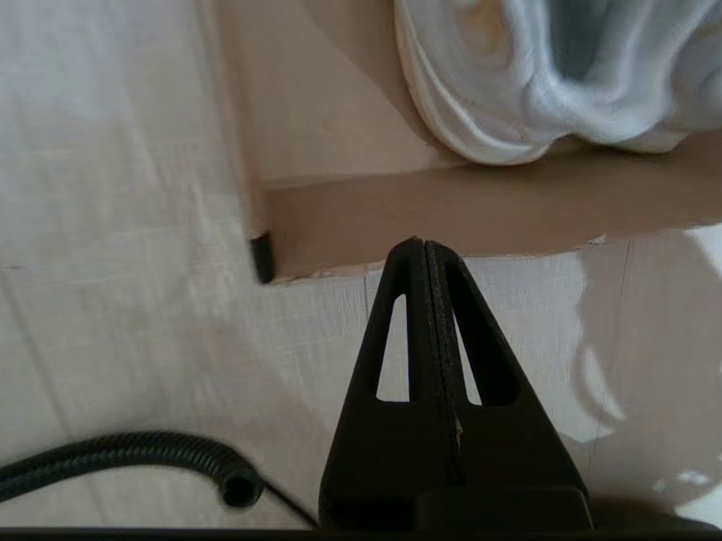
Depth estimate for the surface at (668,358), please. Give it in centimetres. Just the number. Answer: 41.6
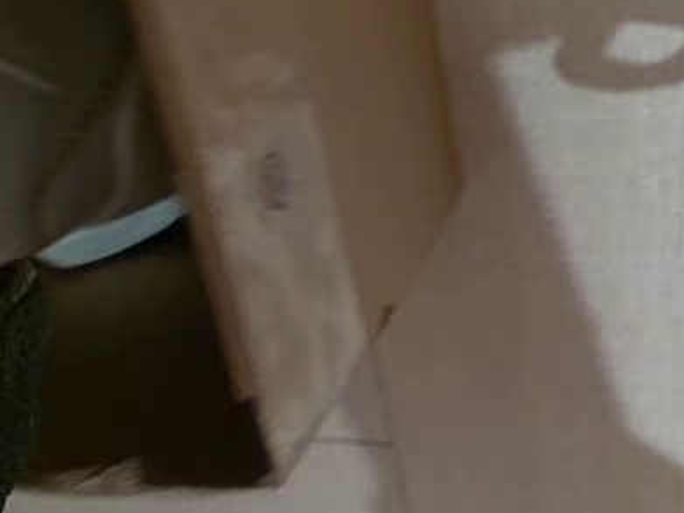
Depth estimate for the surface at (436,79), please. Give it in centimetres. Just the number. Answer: 25.6
